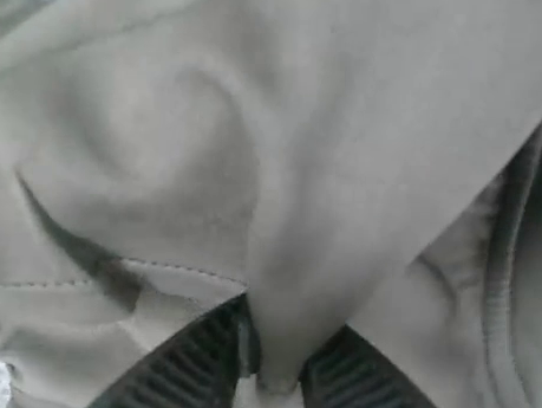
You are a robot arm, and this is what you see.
Of pixel (172, 394) and pixel (25, 344), the one nearer the lens is pixel (172, 394).
Between pixel (96, 252) and pixel (109, 46), the one that comes first in depth is pixel (109, 46).
The distance from the camera to pixel (524, 399) is 6 inches.
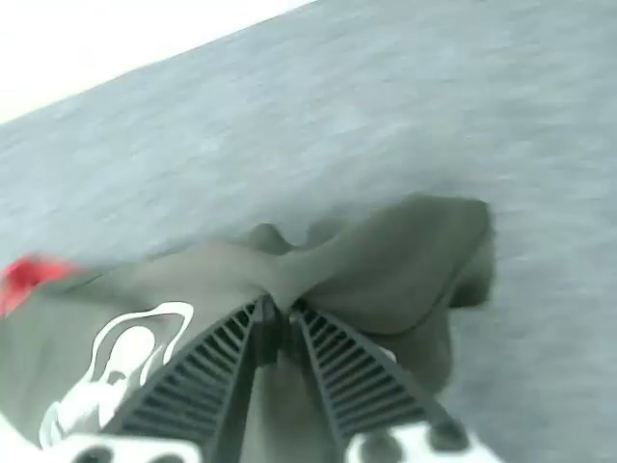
Of pixel (131, 41) and pixel (167, 384), the one nearer the lens is pixel (167, 384).
Between pixel (360, 44) and pixel (496, 139), the one that comes first in depth is pixel (496, 139).
The distance from the camera to pixel (359, 151) is 14 inches.
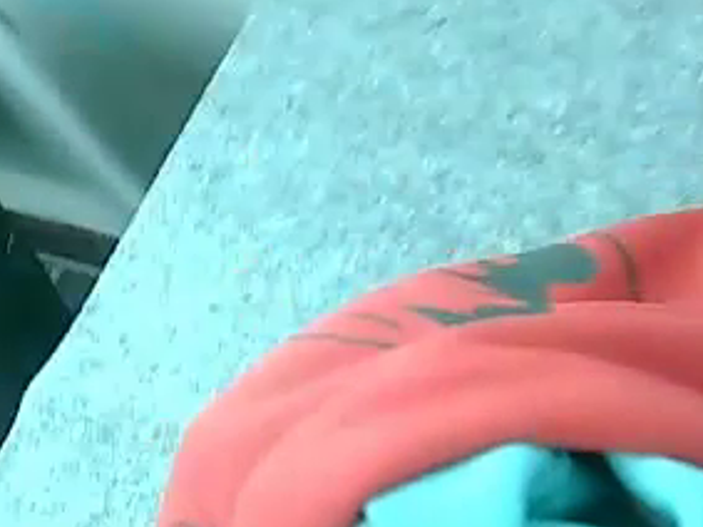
Of pixel (3, 16) and pixel (38, 406), the one nearer the lens is pixel (38, 406).
Between pixel (31, 108) and pixel (505, 80), the one that comes first in depth is pixel (505, 80).
The distance from the camera to pixel (391, 130) is 17 inches.
